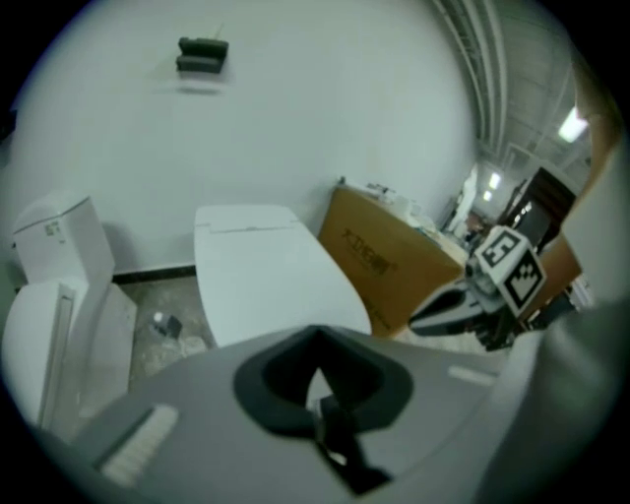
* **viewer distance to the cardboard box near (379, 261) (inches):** 27.2
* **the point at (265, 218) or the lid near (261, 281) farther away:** point at (265, 218)
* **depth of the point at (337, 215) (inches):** 35.6
